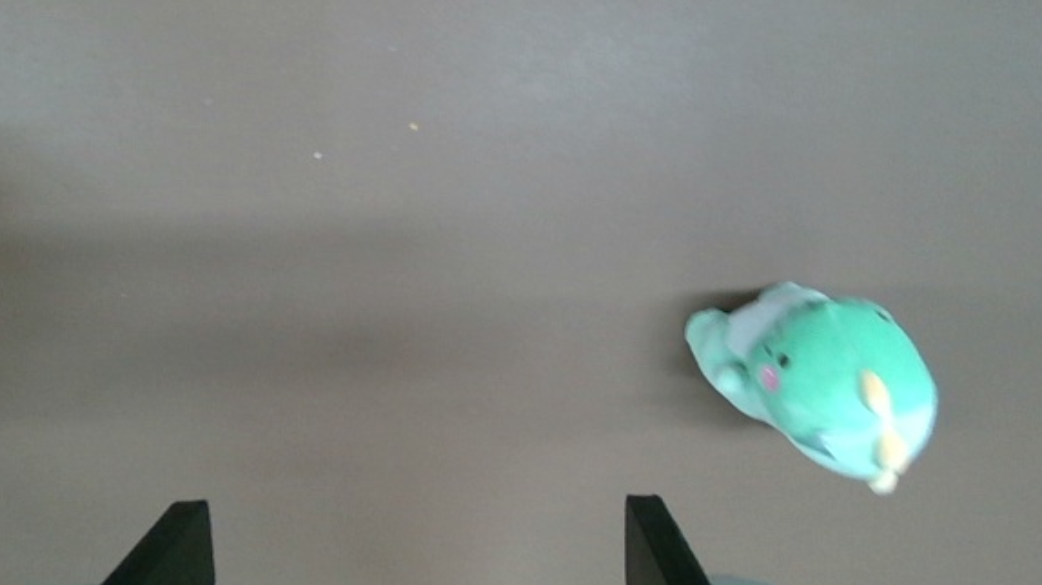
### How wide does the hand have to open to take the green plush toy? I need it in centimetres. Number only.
10

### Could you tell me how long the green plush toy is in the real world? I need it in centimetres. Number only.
16

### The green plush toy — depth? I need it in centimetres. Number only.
42

